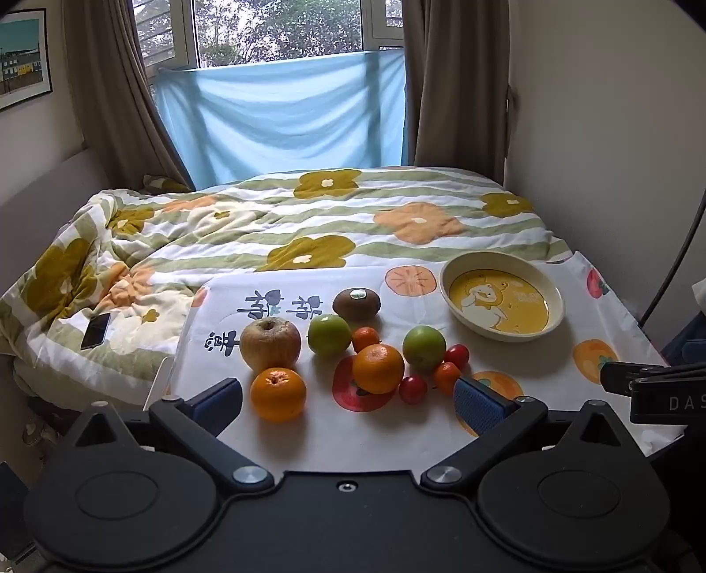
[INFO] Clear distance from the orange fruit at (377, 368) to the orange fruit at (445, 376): 0.035 meters
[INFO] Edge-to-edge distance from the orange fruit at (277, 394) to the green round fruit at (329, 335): 0.051 meters
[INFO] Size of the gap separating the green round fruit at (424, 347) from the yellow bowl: 0.044 meters
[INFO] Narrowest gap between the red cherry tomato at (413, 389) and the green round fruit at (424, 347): 0.017 meters
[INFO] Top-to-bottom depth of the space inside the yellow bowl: 0.030 meters
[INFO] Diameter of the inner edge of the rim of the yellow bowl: 0.185 meters
